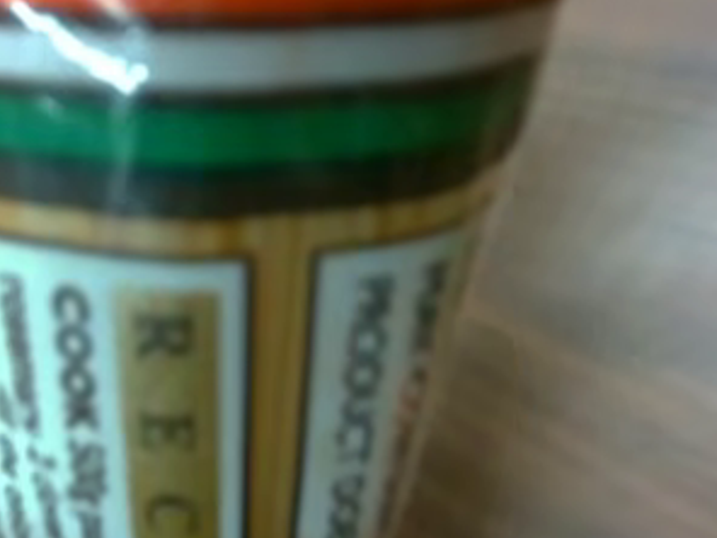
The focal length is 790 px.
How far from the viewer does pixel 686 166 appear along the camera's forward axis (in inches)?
10.90

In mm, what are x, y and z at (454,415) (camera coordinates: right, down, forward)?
(32, 51, 290)

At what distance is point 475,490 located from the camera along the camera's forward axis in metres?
0.286

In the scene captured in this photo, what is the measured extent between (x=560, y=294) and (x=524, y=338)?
0.062 feet

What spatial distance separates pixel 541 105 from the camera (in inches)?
11.39

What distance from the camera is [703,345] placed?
273mm

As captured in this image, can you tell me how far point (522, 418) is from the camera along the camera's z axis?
0.284m

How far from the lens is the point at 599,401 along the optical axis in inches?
10.97

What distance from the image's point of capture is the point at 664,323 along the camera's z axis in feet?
0.904

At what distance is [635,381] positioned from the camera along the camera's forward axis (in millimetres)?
276

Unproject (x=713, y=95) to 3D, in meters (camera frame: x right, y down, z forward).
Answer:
(0.111, -0.056, 0.276)

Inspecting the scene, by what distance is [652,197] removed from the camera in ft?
0.914

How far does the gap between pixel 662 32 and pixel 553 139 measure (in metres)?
0.047

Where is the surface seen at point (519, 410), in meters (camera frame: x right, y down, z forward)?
(0.052, 0.048, 0.285)

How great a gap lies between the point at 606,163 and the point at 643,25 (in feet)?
0.156
